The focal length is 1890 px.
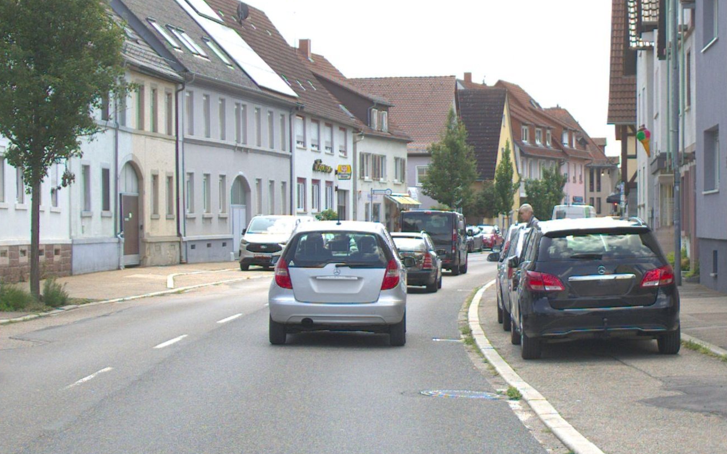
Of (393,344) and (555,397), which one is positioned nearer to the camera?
(555,397)

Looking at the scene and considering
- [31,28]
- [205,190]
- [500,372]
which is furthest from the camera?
[205,190]

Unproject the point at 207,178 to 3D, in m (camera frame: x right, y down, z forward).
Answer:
(-5.89, -1.84, 71.68)

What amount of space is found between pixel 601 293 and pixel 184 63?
4896 centimetres

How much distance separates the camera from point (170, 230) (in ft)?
215

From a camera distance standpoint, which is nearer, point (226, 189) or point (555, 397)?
point (555, 397)

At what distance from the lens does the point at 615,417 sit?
1507 centimetres

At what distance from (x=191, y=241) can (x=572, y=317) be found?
48632 millimetres

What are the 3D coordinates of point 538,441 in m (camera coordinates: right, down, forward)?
(1.25, 1.53, 13.56)

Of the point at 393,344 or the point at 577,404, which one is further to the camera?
the point at 393,344

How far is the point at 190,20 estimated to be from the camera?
75842 millimetres

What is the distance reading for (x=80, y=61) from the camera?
122 feet

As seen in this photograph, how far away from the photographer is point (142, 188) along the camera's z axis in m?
62.5

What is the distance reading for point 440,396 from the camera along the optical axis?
1681 cm

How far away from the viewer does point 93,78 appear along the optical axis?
37.3 metres

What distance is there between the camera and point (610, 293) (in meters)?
20.4

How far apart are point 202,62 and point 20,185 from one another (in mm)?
22928

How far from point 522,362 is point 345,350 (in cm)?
297

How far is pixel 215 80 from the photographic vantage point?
236ft

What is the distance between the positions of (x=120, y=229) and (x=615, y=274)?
130 ft

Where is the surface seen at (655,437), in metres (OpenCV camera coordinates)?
(2.11, 1.51, 13.63)

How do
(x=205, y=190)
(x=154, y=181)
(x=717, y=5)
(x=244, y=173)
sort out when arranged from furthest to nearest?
(x=244, y=173), (x=205, y=190), (x=154, y=181), (x=717, y=5)

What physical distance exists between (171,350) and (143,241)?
132ft
